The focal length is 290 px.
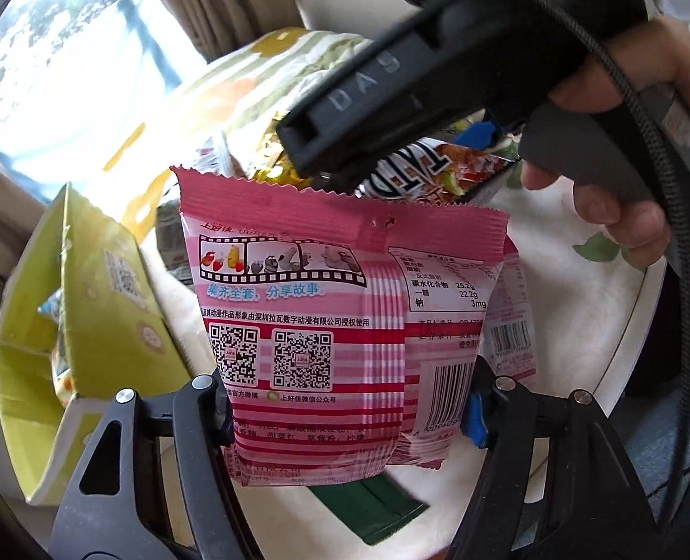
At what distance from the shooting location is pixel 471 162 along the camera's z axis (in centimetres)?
13.1

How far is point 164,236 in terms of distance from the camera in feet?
0.56

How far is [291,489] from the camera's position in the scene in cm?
16.7

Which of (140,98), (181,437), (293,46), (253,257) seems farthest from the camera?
(140,98)

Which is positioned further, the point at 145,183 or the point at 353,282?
the point at 145,183

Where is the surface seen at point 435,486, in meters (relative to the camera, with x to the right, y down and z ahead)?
(0.058, 0.142, 0.149)

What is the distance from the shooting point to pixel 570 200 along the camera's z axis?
0.621 ft

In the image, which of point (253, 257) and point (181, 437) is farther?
point (253, 257)

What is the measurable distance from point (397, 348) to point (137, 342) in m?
0.16

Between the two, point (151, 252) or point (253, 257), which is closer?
point (253, 257)

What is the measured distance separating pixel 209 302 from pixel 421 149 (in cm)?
12.2

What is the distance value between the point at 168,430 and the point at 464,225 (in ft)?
0.39

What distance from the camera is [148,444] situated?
0.207ft

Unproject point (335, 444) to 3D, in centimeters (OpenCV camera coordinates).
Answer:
(-0.3, 5.3, 8.2)

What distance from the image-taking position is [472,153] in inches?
5.11

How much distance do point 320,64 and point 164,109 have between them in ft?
2.00

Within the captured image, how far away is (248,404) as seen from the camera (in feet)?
0.24

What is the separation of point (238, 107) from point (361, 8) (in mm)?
618

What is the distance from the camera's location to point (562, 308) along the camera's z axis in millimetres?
166

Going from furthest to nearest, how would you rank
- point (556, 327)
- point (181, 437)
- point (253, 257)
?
point (556, 327) → point (253, 257) → point (181, 437)

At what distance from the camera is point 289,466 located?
80mm

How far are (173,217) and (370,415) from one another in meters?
0.17

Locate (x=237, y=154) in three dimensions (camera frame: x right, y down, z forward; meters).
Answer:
(-0.248, -0.279, 0.574)
